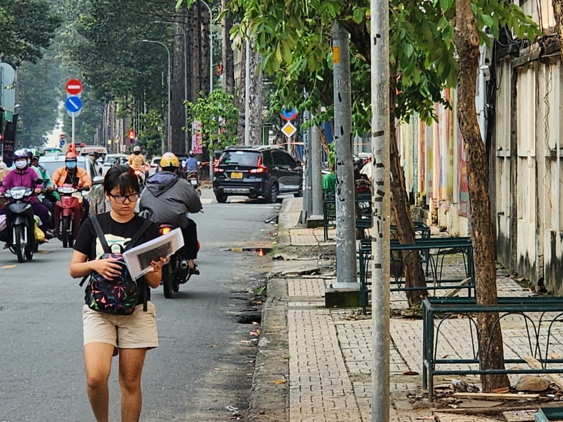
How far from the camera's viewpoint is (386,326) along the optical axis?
24.2 ft

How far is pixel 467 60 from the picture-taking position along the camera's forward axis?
30.5 feet

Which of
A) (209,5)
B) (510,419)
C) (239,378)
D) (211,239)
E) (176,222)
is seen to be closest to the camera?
(510,419)

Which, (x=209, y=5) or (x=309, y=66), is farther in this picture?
(x=209, y=5)

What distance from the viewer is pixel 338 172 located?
1478 cm

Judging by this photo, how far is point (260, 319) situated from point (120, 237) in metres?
7.38

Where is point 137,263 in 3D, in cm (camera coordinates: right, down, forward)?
(-73, 27, 737)

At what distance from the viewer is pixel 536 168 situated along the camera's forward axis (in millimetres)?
17151

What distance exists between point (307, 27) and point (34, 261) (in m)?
9.19

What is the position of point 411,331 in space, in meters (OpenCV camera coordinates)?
(1.16, 1.08, 12.84)

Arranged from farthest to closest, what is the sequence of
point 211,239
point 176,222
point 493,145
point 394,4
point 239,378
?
1. point 211,239
2. point 493,145
3. point 176,222
4. point 394,4
5. point 239,378

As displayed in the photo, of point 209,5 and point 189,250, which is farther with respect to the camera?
point 209,5

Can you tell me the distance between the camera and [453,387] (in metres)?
9.52

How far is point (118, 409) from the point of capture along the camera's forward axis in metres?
9.39

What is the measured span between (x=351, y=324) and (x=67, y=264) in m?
8.39

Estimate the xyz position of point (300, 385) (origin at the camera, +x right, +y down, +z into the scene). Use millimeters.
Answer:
(134, 1200, 9909)

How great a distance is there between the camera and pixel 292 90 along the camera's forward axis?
20.4 metres

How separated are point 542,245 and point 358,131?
6.62 meters

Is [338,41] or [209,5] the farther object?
[209,5]

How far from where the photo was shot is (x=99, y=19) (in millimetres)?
63543

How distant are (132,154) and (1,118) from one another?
34.4 metres

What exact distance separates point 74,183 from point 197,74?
1504 inches

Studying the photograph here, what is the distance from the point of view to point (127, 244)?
25.1 ft
